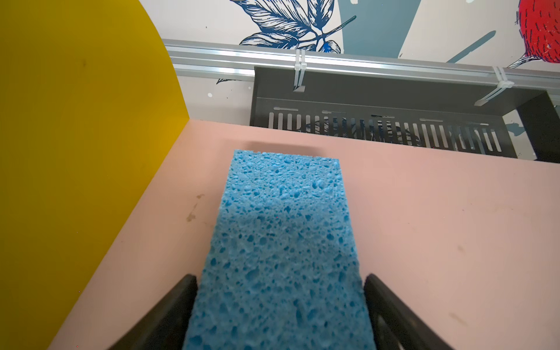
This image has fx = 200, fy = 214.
the light blue sponge at column 281, row 230 z-depth: 10 cm
